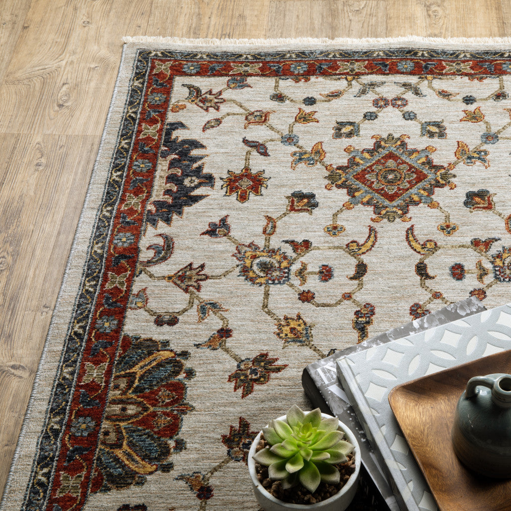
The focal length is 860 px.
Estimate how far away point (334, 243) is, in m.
1.379
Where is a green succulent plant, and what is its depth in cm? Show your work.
Position in the image: (303, 449)
Endpoints: (255, 453), (353, 446)
Size in pixels = √((353 - 255)² + (453 - 446)²) = 98 px
Physical size ≈ 11.0 cm
Distance = focal length · physical size / size in pixels = 860 · 11.0 / 98 = 96.5 cm
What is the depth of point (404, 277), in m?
1.332
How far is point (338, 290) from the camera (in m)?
1.327
